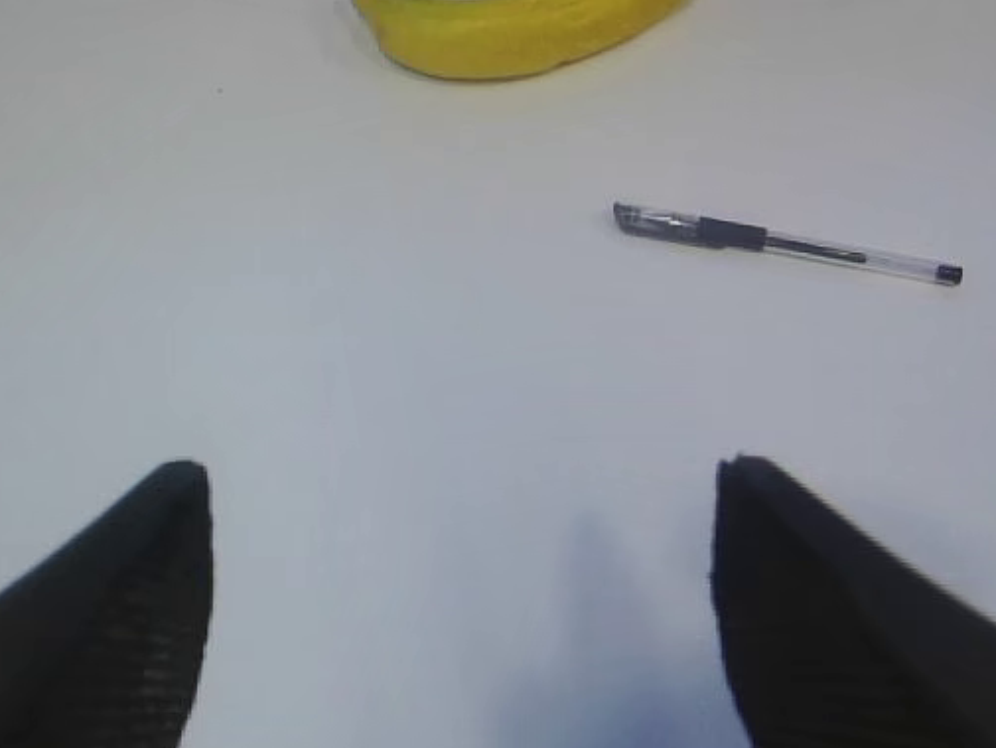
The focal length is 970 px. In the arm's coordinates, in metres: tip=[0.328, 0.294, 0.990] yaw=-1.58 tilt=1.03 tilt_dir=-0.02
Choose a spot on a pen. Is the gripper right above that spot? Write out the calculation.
Pen: at (651, 224)
Spot straight below the gripper: below the picture
Error right in the picture: about 0.093 m
Error up in the picture: about 0.240 m
Picture right, in the arm's axes = (cos(yaw), sin(yaw)) = (cos(-1.58), sin(-1.58)) = (-0.009, -1.000)
Picture up, in the arm's axes = (-sin(yaw), cos(yaw)) = (1.000, -0.009)
Move = error right * picture right + error up * picture up = 0.093 * (-0.009, -1.000) + 0.240 * (1.000, -0.009) = (0.239, -0.095) m
New position = tip + move = (0.328, 0.294) + (0.239, -0.095) = (0.567, 0.199) m
Length of the move = sqrt(0.239^2 + (-0.095)^2) = 0.257 m
Lined up (within 0.02 m)? 0.257 >= 0.02, so no
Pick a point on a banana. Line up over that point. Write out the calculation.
Banana: at (537, 28)
Spot straight below the gripper: below the picture
Error right in the picture: about 0.044 m
Error up in the picture: about 0.346 m
Picture right, in the arm's axes = (cos(yaw), sin(yaw)) = (cos(-1.58), sin(-1.58)) = (-0.009, -1.000)
Picture up, in the arm's axes = (-sin(yaw), cos(yaw)) = (1.000, -0.009)
Move = error right * picture right + error up * picture up = 0.044 * (-0.009, -1.000) + 0.346 * (1.000, -0.009) = (0.346, -0.047) m
New position = tip + move = (0.328, 0.294) + (0.346, -0.047) = (0.674, 0.247) m
Length of the move = sqrt(0.346^2 + (-0.047)^2) = 0.349 m
Lined up to begin with (within 0.02 m)? 0.349 >= 0.02, so no
